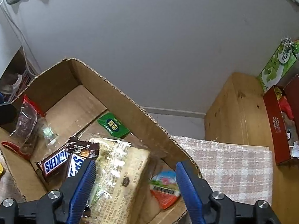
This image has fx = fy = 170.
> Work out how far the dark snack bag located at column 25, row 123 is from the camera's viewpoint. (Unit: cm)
~20.3 cm.
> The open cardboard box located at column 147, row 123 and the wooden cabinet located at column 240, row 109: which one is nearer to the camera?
The open cardboard box.
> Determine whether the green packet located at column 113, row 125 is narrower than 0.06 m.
Yes.
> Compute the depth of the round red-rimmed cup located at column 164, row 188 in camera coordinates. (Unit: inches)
~7.1 in.
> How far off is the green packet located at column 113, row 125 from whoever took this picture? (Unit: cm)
~23.8 cm.
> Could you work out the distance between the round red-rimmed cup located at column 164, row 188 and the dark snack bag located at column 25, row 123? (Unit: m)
~0.210 m.
